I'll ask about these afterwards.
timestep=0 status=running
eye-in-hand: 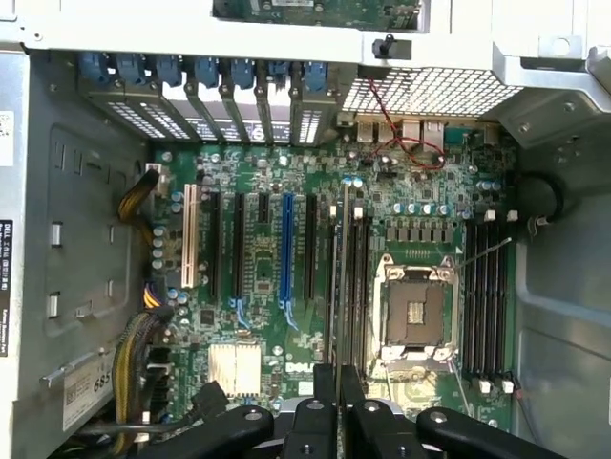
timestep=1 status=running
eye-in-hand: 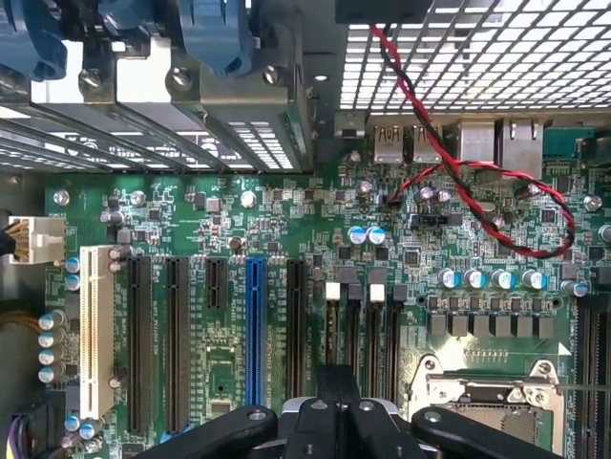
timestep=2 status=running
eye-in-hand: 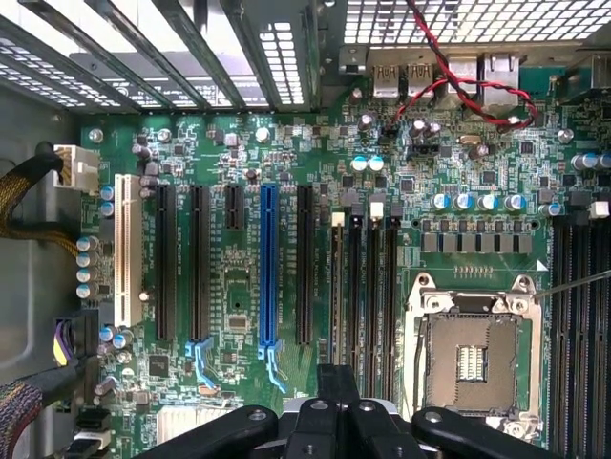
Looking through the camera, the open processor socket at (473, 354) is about 8.4 inches away.
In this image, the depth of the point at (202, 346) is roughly 8.2 inches.
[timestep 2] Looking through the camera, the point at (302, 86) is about 7.1 inches away.
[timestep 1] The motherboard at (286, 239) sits 7.6 inches from the camera.
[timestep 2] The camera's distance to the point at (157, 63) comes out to 6.1 inches.
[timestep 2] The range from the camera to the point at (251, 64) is 6.1 inches.
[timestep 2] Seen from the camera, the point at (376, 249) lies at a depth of 8.4 inches.
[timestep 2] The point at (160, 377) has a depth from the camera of 8.8 inches.
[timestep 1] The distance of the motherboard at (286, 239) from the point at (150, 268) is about 2.9 inches.
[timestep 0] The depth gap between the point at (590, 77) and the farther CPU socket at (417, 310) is 5.2 inches.
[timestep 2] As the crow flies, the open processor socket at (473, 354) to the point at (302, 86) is 6.8 inches.
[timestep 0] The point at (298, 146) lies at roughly 13.1 inches from the camera.
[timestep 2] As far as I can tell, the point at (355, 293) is 8.5 inches from the camera.
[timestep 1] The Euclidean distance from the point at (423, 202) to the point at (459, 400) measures 4.0 inches.
